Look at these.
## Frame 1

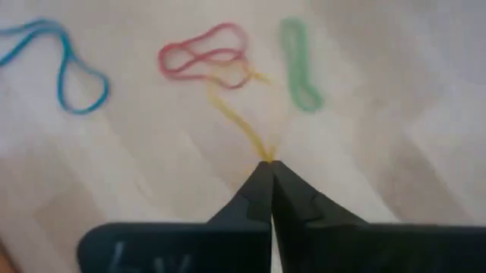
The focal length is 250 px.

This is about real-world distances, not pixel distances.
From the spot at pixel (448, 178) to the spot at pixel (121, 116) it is twenty-seven centimetres.
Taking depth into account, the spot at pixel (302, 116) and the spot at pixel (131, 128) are fourteen centimetres apart.
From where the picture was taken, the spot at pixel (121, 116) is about twenty centimetres away.
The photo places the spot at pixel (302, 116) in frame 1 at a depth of twenty centimetres.
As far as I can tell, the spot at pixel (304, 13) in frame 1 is twenty centimetres from the camera.
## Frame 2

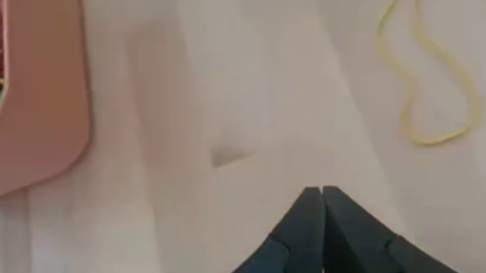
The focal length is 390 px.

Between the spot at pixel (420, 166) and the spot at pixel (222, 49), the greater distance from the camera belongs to the spot at pixel (222, 49).
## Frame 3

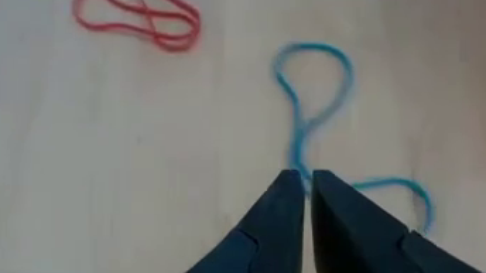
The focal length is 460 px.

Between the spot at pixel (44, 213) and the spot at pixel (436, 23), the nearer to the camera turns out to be the spot at pixel (44, 213).
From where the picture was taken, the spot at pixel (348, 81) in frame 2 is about twenty-three centimetres away.
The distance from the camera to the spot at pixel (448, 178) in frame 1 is nineteen centimetres.
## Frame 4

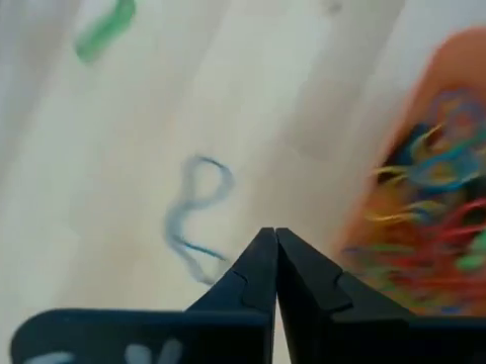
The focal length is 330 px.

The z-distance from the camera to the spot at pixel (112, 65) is thirty-one centimetres.
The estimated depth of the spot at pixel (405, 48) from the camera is twenty-eight centimetres.
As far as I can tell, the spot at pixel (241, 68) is thirty centimetres from the camera.
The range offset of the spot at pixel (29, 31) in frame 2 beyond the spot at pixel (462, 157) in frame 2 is five centimetres.
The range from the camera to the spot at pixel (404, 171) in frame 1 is twenty centimetres.
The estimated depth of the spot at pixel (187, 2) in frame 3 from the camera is twenty-six centimetres.
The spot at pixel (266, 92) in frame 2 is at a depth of twenty-four centimetres.
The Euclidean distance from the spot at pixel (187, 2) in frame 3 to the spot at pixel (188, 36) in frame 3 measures two centimetres.
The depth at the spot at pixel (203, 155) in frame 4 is thirty centimetres.
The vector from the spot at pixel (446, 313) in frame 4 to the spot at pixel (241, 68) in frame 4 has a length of twenty-seven centimetres.
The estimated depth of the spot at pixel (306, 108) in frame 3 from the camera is twenty-four centimetres.
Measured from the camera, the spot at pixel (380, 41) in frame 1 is twenty centimetres away.
